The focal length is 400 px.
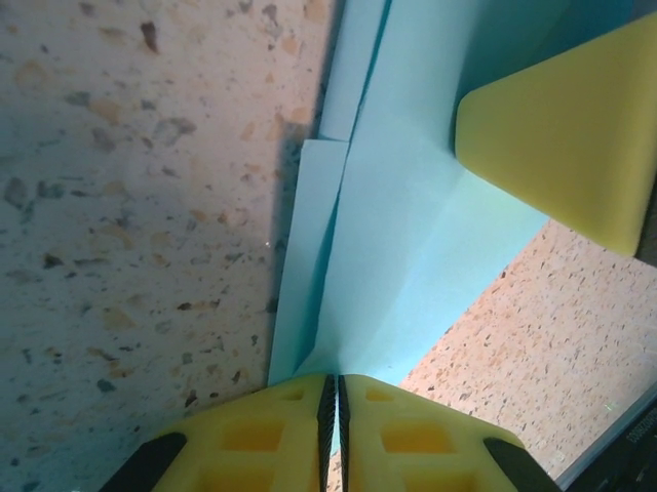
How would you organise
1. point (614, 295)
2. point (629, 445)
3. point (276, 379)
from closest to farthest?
point (276, 379), point (614, 295), point (629, 445)

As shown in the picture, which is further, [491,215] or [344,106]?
[491,215]

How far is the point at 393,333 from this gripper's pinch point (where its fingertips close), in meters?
0.020

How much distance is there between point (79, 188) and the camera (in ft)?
0.174

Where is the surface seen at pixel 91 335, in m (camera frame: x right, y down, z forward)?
(-0.036, 0.014, 0.060)

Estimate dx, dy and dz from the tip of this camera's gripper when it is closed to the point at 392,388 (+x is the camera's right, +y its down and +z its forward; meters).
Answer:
(0.012, -0.006, -0.014)

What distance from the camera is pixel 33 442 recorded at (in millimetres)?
61

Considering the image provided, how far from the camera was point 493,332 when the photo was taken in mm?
130

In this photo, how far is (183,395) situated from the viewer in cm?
7.3

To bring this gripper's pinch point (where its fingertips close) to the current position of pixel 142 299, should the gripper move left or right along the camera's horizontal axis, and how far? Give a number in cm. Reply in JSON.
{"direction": "left", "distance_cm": 3.1}

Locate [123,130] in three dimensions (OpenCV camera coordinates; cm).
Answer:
(-2.8, -1.5, 5.3)

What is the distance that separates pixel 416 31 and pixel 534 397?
16.0 cm

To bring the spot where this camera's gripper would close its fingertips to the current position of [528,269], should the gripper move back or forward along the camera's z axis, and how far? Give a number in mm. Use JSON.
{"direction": "forward", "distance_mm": 35}

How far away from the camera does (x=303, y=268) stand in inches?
3.06

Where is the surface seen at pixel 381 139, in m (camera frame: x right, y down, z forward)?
(0.010, -0.020, 0.077)

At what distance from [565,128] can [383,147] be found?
0.031m

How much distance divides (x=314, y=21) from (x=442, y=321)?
3.19 inches

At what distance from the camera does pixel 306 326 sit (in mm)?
83

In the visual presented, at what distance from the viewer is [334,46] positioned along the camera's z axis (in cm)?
6.6

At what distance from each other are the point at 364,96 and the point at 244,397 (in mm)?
61

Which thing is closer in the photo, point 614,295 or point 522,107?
point 522,107

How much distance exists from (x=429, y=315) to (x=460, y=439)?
0.045 metres

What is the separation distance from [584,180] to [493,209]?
0.040 metres

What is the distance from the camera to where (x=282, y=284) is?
7.7 centimetres

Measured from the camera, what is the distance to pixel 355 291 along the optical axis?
0.087 metres

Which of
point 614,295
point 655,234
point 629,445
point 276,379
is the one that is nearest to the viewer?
point 655,234
